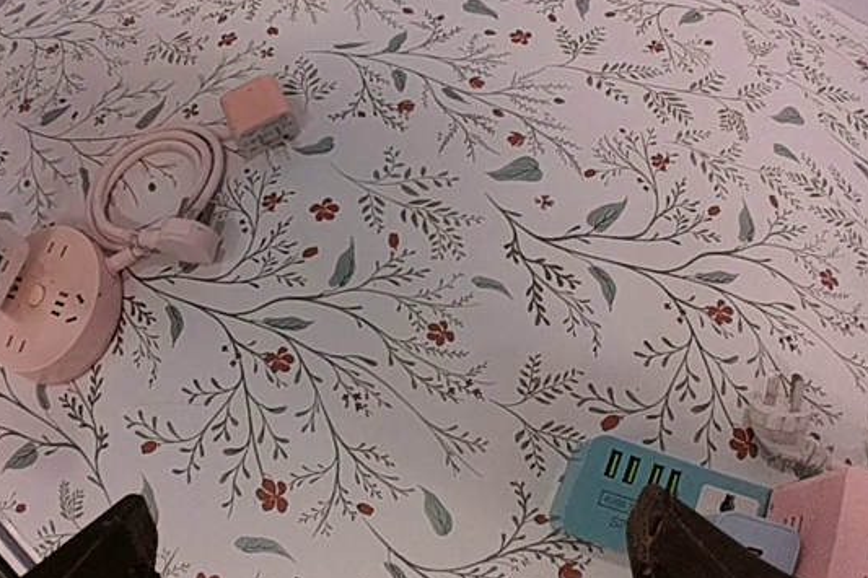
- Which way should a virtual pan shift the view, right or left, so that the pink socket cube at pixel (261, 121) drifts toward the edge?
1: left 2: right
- 2
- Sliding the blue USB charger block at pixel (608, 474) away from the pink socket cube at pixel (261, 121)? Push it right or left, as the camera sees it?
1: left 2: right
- 2
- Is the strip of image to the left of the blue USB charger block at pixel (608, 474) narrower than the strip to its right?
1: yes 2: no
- 2
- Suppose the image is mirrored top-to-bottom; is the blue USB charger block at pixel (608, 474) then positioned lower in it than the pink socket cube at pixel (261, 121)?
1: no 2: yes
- 1
